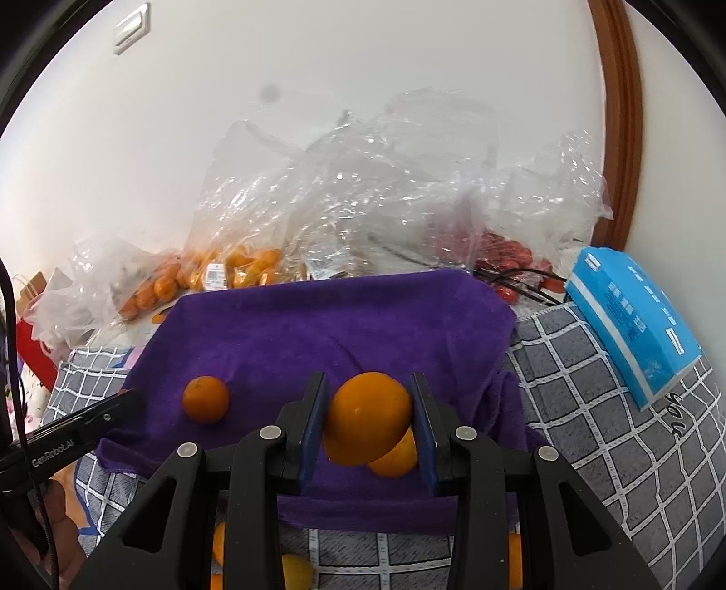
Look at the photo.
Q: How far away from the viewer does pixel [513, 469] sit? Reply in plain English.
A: The camera is 6.3 centimetres from pixel [513, 469].
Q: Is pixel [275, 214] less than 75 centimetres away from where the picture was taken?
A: Yep.
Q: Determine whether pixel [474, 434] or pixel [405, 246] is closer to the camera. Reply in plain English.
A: Pixel [474, 434], it seems.
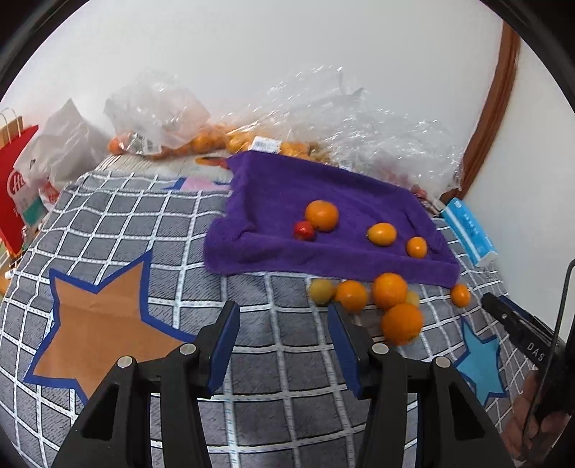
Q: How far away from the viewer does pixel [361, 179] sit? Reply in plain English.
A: The camera is 37.3 centimetres from pixel [361, 179].
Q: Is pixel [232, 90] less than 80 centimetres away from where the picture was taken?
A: Yep.
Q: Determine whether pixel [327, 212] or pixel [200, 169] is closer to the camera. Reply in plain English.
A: Pixel [327, 212], it seems.
